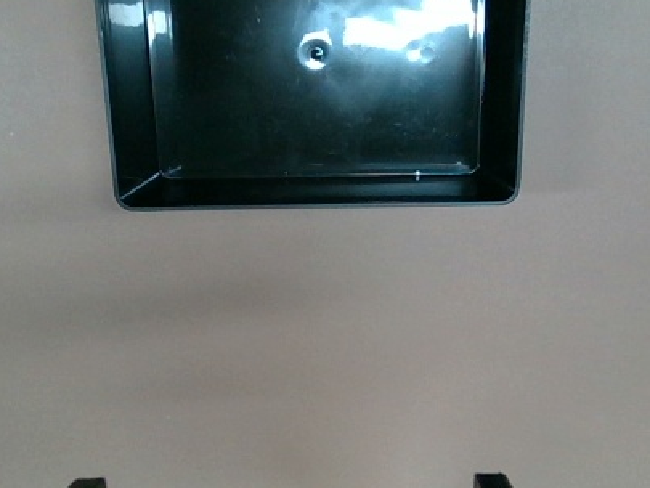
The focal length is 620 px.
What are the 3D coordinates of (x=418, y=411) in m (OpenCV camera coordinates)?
(0.097, 0.175, 0.640)

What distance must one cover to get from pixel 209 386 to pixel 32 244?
0.727 feet

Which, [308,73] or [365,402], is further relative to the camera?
[365,402]

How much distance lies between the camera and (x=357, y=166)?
1.898 feet

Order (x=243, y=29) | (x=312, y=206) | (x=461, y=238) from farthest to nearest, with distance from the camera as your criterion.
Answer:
1. (x=461, y=238)
2. (x=243, y=29)
3. (x=312, y=206)

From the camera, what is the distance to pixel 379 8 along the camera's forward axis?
543mm

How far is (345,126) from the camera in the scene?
0.569m

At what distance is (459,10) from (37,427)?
0.590 metres

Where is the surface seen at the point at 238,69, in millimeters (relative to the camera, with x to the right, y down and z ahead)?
(-77, -155, 559)

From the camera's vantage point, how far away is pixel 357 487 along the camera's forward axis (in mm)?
665

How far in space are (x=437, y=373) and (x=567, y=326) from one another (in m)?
0.138

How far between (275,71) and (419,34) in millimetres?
131

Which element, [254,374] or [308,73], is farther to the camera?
[254,374]

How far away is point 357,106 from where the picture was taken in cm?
56.5

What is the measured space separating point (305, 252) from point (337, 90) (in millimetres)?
154

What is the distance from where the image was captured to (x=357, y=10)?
54.4 centimetres

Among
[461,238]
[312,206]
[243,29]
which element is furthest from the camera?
[461,238]

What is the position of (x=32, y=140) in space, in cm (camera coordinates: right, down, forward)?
(-27.0, -9.5, 57.7)

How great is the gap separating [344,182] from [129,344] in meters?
0.272

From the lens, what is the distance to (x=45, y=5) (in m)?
0.547

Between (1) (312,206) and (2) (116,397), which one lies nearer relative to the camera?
(1) (312,206)

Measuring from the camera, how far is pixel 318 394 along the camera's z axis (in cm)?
63.7

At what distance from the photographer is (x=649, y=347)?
618 mm
